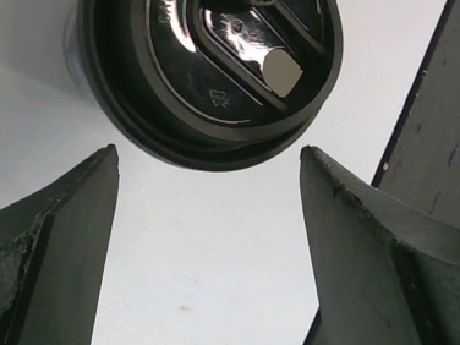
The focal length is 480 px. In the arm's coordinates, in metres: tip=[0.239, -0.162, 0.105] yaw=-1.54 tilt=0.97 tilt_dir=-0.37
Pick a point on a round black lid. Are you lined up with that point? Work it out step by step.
Round black lid: at (213, 81)
Going straight down, the gripper lands at: (207, 161)
Offset right in the image ≈ -0.002 m
Offset up in the image ≈ 0.025 m
Image right, in the arm's axes = (cos(yaw), sin(yaw)) = (cos(-1.54), sin(-1.54)) = (0.031, -1.000)
Image up, in the arm's axes = (-sin(yaw), cos(yaw)) = (1.000, 0.031)
Move = offset right × image right + offset up × image up = -0.002 × (0.031, -1.000) + 0.025 × (1.000, 0.031) = (0.025, 0.003) m
Goal = tip + move = (0.239, -0.162) + (0.025, 0.003) = (0.264, -0.159) m
Distance to move = √(0.025² + 0.003²) = 0.025 m
Lined up (within 0.02 m)? 0.025 ≥ 0.02, so no
